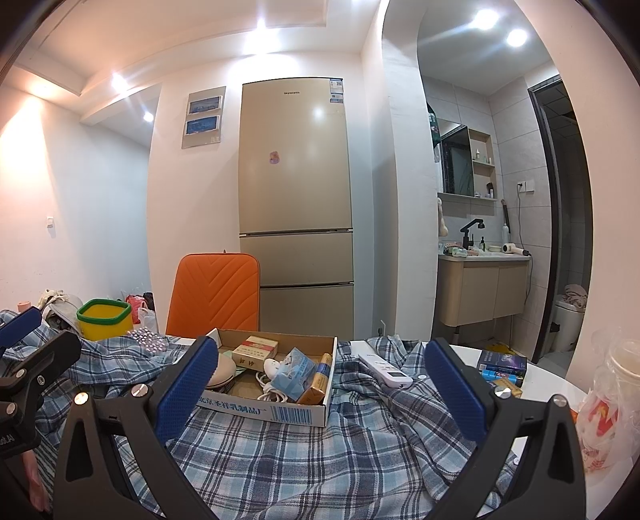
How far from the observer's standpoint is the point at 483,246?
1.616 meters

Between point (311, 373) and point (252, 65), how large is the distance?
2129 millimetres

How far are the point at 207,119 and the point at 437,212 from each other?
1.702 metres

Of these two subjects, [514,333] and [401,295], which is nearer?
[401,295]

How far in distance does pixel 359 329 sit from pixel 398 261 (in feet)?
2.406

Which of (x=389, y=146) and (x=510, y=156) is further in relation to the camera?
(x=510, y=156)

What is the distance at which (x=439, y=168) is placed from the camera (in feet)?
5.104

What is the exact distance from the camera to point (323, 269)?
1.135m

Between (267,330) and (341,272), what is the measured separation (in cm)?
45.3

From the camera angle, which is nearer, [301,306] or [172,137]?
[301,306]

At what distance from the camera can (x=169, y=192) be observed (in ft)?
5.001

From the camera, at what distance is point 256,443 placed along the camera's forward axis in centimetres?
22.5

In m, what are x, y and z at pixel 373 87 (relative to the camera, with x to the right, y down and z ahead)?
(0.365, -1.222, 1.311)

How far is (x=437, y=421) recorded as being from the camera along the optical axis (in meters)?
0.214

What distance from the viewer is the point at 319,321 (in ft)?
3.839

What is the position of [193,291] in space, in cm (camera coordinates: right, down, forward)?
(-40.5, 7.7, 71.9)

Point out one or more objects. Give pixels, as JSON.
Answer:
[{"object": "white tabletop", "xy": [540, 384]}]

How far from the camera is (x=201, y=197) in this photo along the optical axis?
5.082 ft
